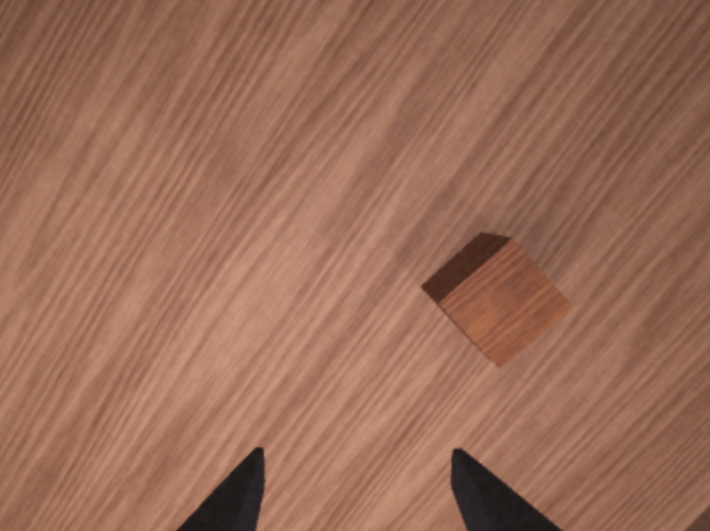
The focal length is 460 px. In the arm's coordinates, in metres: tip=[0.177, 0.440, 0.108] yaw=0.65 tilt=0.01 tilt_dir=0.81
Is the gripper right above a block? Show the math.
Block: at (496, 296)
Spot straight below the gripper: (343, 337)
Error right in the picture ~ 0.078 m
Error up in the picture ~ 0.036 m
Picture right, in the arm's axes = (cos(yaw), sin(yaw)) = (cos(0.65), sin(0.65)) = (0.796, 0.605)
Picture up, in the arm's axes = (-sin(yaw), cos(yaw)) = (-0.605, 0.796)
Move = error right * picture right + error up * picture up = 0.078 * (0.796, 0.605) + 0.036 * (-0.605, 0.796) = (0.040, 0.076) m
Goal = tip + move = (0.177, 0.440) + (0.040, 0.076) = (0.217, 0.516) m
Length of the move = sqrt(0.040**2 + 0.076**2) = 0.086 m
Lined up (within 0.02 m)? 0.086 >= 0.02, so no
